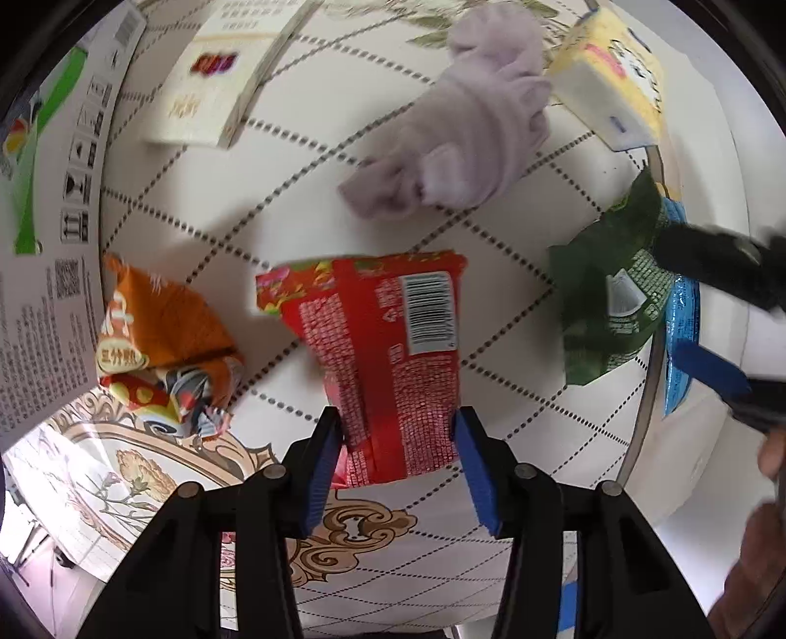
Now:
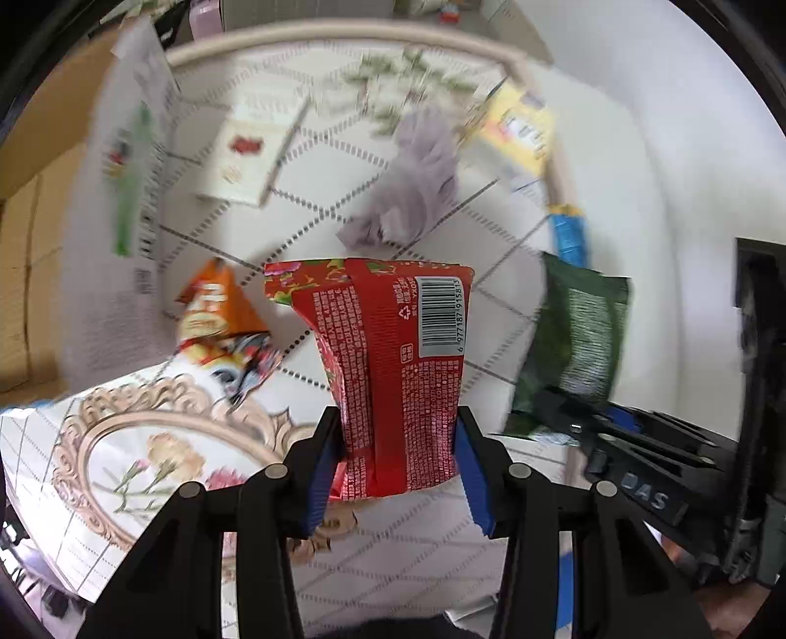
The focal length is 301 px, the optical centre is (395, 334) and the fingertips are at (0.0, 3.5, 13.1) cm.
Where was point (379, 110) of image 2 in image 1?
[423, 14]
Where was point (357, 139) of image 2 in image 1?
[386, 49]
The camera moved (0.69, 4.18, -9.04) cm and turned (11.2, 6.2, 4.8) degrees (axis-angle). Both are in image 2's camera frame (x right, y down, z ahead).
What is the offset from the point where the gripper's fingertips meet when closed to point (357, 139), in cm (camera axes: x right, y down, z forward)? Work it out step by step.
In image 1: (386, 49)
Lens distortion: too large to triangulate
Depth ≈ 21.1 cm
Right of the camera ≈ -3.2 cm
Down from the camera ≈ -16.2 cm
Offset = (right, down, depth) - fingertips = (-3.2, -16.2, 21.1) - (0.0, 3.5, 13.1) = (-3.2, -19.7, 8.0) cm
Would the fingertips close on that exact spot? no
